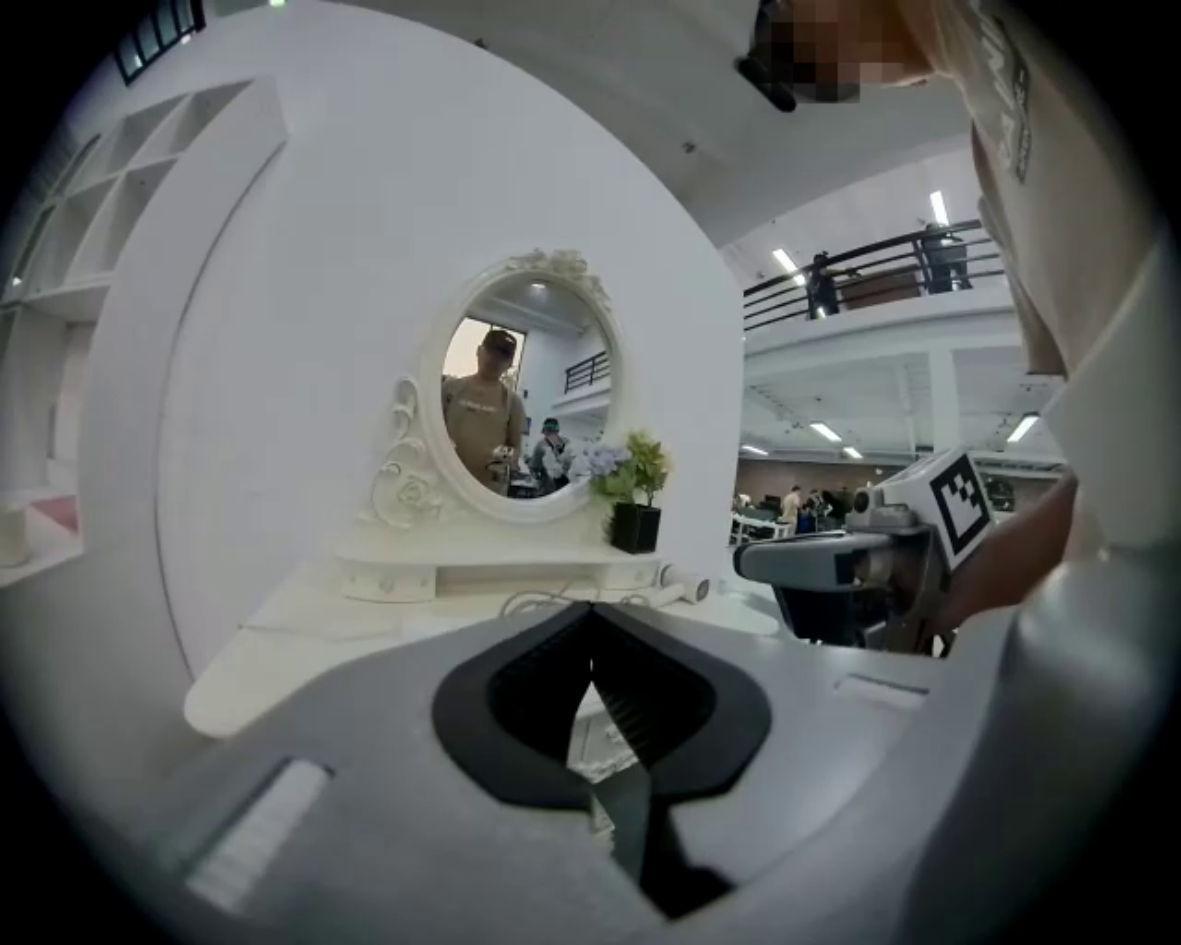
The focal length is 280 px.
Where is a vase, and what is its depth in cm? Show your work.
Pixel: (633, 523)
Edges: (630, 553), (638, 504)
Size in the image = sqrt((638 - 630)**2 + (553 - 504)**2) = 50 px
True size ~ 13.1 cm
Distance from the camera = focal length * true size / size in the image = 280 * 13.1 / 50 = 73.4 cm
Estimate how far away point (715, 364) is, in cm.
105.3
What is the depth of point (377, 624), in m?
0.35
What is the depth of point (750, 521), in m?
5.76
